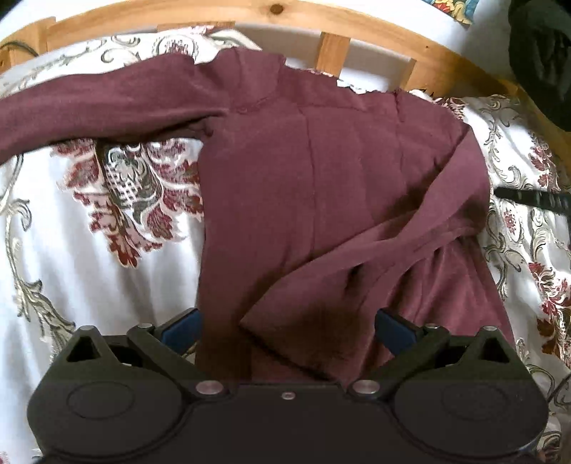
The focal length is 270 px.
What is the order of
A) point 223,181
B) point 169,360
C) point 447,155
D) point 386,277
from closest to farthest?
point 169,360 → point 386,277 → point 223,181 → point 447,155

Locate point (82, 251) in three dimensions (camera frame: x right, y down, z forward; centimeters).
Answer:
(-13.3, 0.3, 13.5)

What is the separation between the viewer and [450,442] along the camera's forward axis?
0.035m

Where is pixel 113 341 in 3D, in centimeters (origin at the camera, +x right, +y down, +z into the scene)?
(-6.5, 3.5, 7.8)

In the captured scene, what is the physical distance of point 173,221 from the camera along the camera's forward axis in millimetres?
206

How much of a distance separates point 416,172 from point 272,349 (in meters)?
0.264

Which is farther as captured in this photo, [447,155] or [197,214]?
[447,155]

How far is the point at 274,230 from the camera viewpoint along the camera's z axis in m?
0.218

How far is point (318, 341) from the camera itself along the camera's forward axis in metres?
0.178

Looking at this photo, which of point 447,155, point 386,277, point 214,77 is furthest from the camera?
point 447,155

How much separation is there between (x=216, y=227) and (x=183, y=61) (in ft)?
0.659

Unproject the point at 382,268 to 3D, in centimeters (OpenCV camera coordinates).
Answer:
(7.8, 1.8, 21.3)

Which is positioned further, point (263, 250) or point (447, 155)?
point (447, 155)

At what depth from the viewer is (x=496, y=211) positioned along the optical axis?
1.044 ft

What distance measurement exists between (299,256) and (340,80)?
338 mm

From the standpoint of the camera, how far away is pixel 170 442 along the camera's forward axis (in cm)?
3.9

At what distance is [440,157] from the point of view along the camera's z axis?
307 millimetres

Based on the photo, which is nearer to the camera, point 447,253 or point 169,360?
point 169,360

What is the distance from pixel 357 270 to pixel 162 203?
6.74 inches

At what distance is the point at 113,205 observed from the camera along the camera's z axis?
0.166m

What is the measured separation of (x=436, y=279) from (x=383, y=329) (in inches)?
5.85

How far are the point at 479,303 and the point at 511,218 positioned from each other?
0.217 m

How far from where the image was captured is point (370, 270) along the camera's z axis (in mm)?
209
